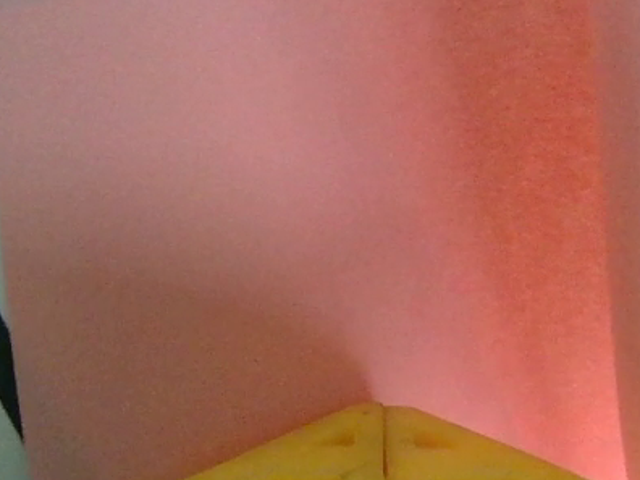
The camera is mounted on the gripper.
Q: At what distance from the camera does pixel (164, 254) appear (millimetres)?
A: Maybe 81mm.
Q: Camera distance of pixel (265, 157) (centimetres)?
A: Its depth is about 8.5cm.
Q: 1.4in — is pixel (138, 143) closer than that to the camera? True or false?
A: False.
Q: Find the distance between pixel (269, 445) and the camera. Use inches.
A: Estimated at 3.2in.
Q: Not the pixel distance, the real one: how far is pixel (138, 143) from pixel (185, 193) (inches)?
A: I'd say 0.3in.
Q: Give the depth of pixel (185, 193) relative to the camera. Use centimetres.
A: It's roughly 8.1cm from the lens.
